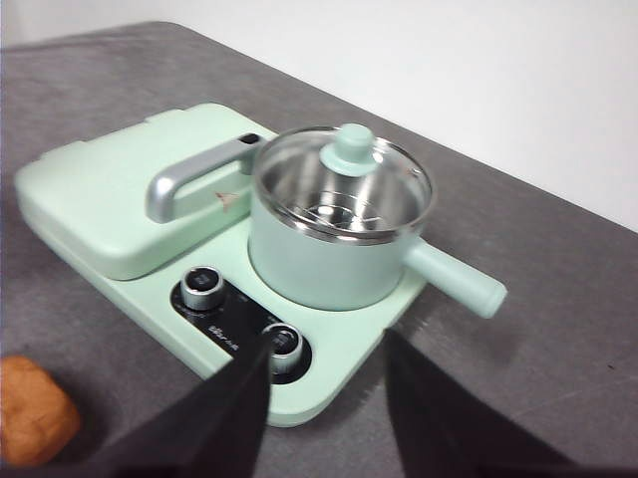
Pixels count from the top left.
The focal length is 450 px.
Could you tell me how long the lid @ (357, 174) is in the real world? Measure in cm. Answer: About 15.4cm.
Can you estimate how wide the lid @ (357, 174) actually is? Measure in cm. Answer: It measures about 9.4cm.
